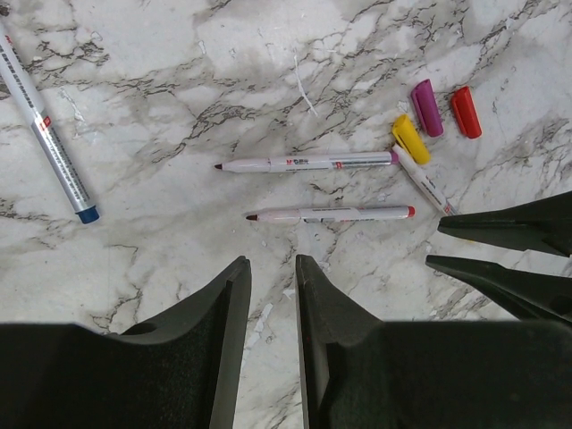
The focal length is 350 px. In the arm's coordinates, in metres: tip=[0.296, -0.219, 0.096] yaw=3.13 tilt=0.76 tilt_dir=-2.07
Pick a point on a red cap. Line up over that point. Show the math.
Red cap: pixel (463, 106)
Going straight down, the gripper lands at: (223, 223)
Offset right in the picture ≈ 0.187 m
Offset up in the picture ≈ 0.077 m
Picture right, in the arm's axes = (cos(yaw), sin(yaw)) = (cos(3.13), sin(3.13)) = (-1.000, 0.012)
Picture up, in the arm's axes = (-sin(yaw), cos(yaw)) = (-0.012, -1.000)
Move = offset right × picture right + offset up × picture up = 0.187 × (-1.000, 0.012) + 0.077 × (-0.012, -1.000) = (-0.188, -0.075) m
New position = tip + move = (0.296, -0.219) + (-0.188, -0.075) = (0.108, -0.294) m
Length of the move = √((-0.188)² + (-0.075)²) = 0.202 m
Lined up to begin with (within 0.02 m)? 0.202 ≥ 0.02, so no
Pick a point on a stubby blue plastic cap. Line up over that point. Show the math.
Stubby blue plastic cap: pixel (90, 214)
Going straight down, the gripper lands at: (223, 223)
Offset right in the picture ≈ -0.073 m
Offset up in the picture ≈ 0.013 m
Picture right, in the arm's axes = (cos(yaw), sin(yaw)) = (cos(3.13), sin(3.13)) = (-1.000, 0.012)
Picture up, in the arm's axes = (-sin(yaw), cos(yaw)) = (-0.012, -1.000)
Move = offset right × picture right + offset up × picture up = -0.073 × (-1.000, 0.012) + 0.013 × (-0.012, -1.000) = (0.073, -0.014) m
New position = tip + move = (0.296, -0.219) + (0.073, -0.014) = (0.369, -0.233) m
Length of the move = √(0.073² + (-0.014)²) = 0.074 m
Lined up to begin with (within 0.02 m)? 0.074 ≥ 0.02, so no
